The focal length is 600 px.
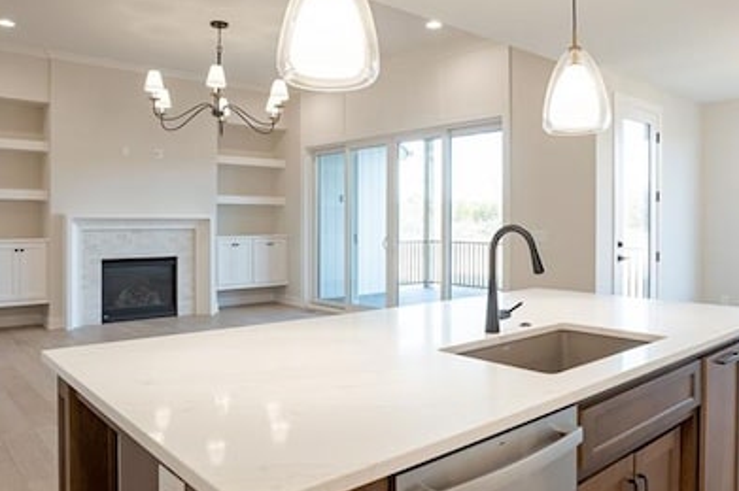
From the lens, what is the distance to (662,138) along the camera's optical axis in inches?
235

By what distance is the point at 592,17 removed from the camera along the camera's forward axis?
12.9 ft

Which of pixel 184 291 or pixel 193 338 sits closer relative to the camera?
pixel 193 338

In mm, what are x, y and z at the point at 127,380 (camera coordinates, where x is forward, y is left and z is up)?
(1541, 605, -337)

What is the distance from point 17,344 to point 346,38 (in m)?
5.73

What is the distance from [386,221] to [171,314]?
2.92 meters

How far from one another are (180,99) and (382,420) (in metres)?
7.00

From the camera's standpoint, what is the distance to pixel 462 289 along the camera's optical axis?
6.46m

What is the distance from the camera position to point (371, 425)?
1199 mm

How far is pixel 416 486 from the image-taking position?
111 cm

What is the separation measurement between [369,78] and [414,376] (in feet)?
2.68

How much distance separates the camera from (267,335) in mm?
2124

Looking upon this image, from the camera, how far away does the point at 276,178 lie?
8.81 metres

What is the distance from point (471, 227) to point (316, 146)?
273 cm

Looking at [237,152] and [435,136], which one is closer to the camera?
[435,136]

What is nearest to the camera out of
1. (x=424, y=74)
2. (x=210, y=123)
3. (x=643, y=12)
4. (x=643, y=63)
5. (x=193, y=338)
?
(x=193, y=338)

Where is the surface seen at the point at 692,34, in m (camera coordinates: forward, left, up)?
(4.27, -2.37, 1.54)

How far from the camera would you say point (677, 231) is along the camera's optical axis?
248 inches

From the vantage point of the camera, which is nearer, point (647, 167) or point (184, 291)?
point (647, 167)

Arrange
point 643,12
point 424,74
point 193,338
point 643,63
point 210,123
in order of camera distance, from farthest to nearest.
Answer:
point 210,123 > point 424,74 > point 643,63 > point 643,12 > point 193,338

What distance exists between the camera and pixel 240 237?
8.29 meters

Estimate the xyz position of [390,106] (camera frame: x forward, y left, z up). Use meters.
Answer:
(6.92, -0.25, 1.62)

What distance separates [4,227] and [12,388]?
310 cm
